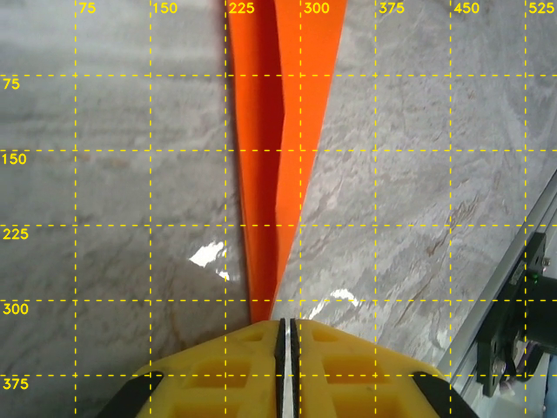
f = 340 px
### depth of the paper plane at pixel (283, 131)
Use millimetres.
88 millimetres.

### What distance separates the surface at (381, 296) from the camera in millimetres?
143 millimetres.

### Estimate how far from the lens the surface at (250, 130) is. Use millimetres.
81 millimetres.

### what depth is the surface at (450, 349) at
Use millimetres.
221 millimetres.

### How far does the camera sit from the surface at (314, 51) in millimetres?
92 millimetres.

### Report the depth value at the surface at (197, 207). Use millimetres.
76 millimetres.

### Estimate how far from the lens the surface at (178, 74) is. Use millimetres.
69 millimetres.

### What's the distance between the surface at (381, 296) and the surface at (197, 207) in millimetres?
97 millimetres.

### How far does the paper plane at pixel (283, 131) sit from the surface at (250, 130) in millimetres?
10 millimetres.

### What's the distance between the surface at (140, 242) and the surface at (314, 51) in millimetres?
66 millimetres.

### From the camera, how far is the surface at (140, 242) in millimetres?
68 millimetres.

